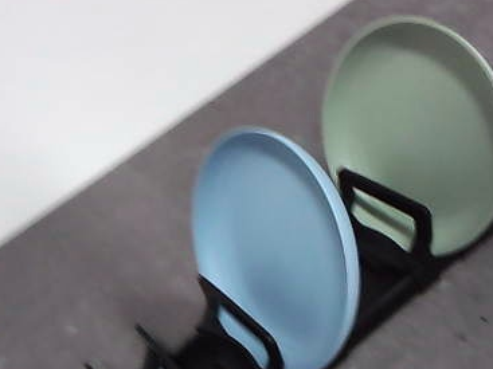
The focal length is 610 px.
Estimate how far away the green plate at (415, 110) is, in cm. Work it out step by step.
Physical size ≈ 13.9 cm
Edge pixels: (381, 181), (479, 55)
Size in pixels = √((479 - 381)² + (181 - 55)²) = 160 px
Depth = focal length · physical size / size in pixels = 610 · 13.9 / 160 = 53.0 cm
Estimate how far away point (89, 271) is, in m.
0.70
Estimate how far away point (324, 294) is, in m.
0.45
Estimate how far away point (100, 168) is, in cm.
83.3
